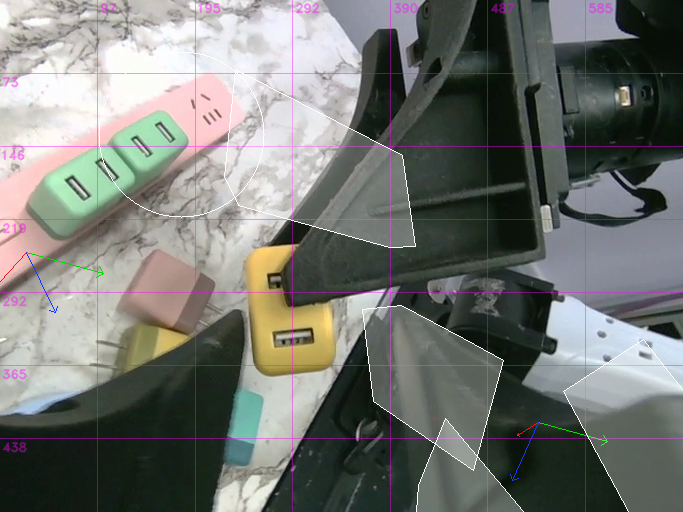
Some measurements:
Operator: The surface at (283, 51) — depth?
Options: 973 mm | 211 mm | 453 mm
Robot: 453 mm
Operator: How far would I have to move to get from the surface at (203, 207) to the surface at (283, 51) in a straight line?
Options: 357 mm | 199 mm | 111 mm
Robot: 199 mm
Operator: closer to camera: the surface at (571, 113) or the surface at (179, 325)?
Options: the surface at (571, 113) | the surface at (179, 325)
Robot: the surface at (571, 113)
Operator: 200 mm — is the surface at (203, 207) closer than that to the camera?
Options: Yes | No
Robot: No
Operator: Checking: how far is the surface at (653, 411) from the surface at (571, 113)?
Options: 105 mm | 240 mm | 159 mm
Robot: 159 mm
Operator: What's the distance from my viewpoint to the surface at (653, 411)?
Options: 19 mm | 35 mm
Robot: 35 mm
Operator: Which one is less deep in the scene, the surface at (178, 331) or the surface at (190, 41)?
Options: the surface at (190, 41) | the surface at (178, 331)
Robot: the surface at (178, 331)
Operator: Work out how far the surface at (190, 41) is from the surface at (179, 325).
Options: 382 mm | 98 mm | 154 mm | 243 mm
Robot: 243 mm
